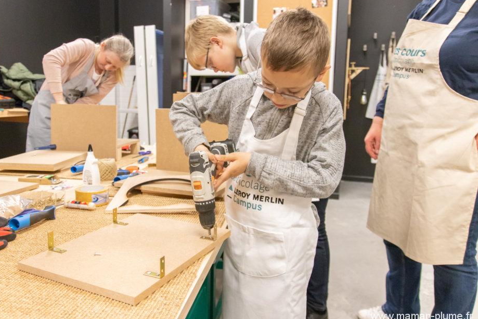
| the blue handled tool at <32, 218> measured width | 0.04 m |
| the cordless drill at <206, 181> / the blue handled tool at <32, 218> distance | 0.54 m |
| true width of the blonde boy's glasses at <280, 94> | 0.11 m |
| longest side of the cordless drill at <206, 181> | 0.26 m |
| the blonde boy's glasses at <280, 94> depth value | 1.32 m |
